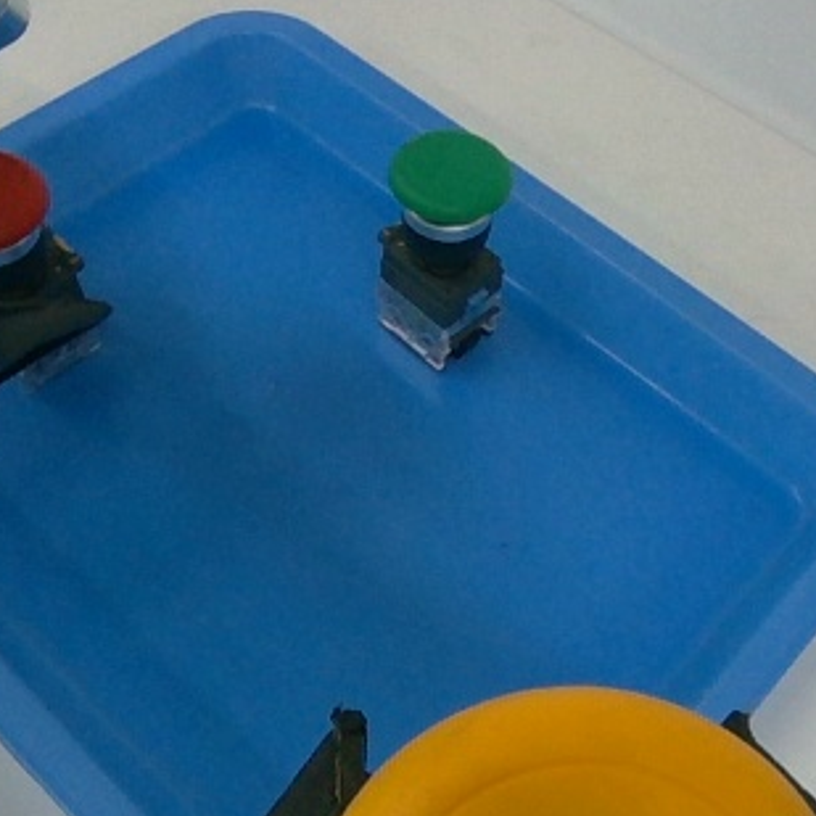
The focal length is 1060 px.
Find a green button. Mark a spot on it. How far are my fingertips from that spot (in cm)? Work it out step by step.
Where the fingertips would meet: at (539, 757), depth ≈ 10.1 cm
Green button: at (452, 175), depth ≈ 32.2 cm
Ahead = object depth - fingertip depth = 32.2 - 10.1 = 22.1 cm
Right of the fingertips ≈ -0.7 cm
Down from the fingertips ≈ -12.8 cm
Total distance = √(ahead² + right² + down²) = √(22.1² + (-0.7)² + (-12.8)²) = 25.5 cm
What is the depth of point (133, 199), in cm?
40.8
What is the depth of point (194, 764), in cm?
29.9
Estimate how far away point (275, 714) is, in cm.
30.8
